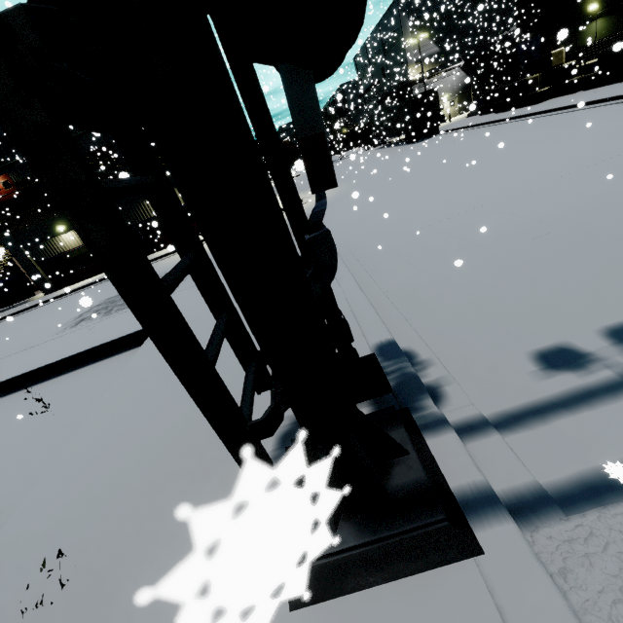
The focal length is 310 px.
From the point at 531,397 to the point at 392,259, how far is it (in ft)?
16.1

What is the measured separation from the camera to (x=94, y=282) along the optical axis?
72.9ft

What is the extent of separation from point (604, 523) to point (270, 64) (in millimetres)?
3684

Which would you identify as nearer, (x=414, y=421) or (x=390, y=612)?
(x=390, y=612)

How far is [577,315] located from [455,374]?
1.76m

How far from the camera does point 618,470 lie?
6.23ft

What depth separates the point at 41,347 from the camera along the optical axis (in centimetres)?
1102

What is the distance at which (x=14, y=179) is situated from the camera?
2888cm

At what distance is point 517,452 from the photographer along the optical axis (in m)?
2.77

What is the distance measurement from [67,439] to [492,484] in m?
7.14

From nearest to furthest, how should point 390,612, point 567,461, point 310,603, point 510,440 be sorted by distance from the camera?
point 390,612
point 310,603
point 567,461
point 510,440

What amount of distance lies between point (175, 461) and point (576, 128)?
18.1m

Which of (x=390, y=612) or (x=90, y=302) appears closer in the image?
(x=390, y=612)

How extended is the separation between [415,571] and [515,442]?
5.00 feet

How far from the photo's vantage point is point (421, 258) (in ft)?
23.2

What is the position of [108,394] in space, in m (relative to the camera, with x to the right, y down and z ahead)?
(-3.88, 1.59, 5.95)

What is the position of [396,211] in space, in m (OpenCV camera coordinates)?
(3.09, -3.62, 11.31)

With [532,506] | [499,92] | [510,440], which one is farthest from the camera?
[499,92]

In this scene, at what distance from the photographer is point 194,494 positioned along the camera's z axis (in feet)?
10.7

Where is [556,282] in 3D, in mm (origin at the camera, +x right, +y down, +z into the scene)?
(3653, -429, 4648)

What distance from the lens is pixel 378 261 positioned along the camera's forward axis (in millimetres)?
7816

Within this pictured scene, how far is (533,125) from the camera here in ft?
56.2

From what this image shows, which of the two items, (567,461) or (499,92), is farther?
(499,92)
